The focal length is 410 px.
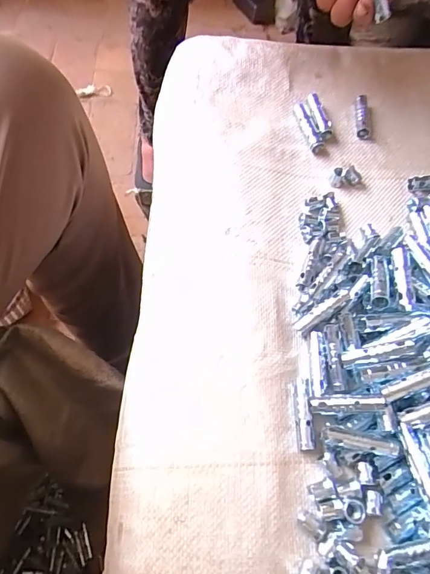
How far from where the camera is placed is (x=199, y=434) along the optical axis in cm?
23.7

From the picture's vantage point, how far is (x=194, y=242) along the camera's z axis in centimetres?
29.1

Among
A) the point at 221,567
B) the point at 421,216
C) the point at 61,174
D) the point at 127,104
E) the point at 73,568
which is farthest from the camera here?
the point at 127,104

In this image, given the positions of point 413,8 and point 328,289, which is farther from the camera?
point 413,8

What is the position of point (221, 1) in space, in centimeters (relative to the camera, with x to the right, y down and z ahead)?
(1.8, -82.6, 117.8)

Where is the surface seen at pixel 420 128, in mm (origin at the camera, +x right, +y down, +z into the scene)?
(177, -136, 351)

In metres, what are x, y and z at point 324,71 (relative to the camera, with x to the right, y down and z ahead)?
(0.098, -0.193, 0.365)

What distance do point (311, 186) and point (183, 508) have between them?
0.789ft

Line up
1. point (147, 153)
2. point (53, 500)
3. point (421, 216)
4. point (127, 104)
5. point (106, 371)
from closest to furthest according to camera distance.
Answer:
1. point (421, 216)
2. point (106, 371)
3. point (53, 500)
4. point (147, 153)
5. point (127, 104)

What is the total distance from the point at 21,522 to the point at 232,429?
0.519 meters

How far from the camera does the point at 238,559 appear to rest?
0.212 m

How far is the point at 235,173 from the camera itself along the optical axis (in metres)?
0.303

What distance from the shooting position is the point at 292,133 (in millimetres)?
336

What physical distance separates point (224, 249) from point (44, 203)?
0.602ft

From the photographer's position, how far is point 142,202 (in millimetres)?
715

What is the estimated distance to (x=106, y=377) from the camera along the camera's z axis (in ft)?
1.403

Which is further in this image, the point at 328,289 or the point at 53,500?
the point at 53,500

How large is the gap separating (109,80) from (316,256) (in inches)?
35.99

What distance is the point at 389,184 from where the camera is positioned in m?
0.324

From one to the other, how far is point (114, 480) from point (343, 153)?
298 mm

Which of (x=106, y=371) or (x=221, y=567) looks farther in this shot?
(x=106, y=371)

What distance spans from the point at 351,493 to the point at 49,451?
1.197 feet

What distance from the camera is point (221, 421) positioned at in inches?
9.39
